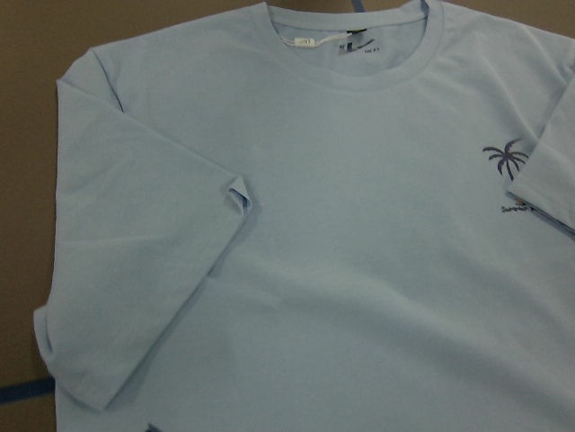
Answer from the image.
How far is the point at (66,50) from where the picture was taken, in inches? roughly 13.9 in
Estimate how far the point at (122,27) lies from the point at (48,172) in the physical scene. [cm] roughly 15.3 cm
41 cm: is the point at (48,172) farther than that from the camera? no
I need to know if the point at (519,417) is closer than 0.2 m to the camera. no
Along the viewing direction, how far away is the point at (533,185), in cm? roughly 35.1 cm
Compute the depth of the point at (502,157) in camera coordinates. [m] roughly 0.360 m
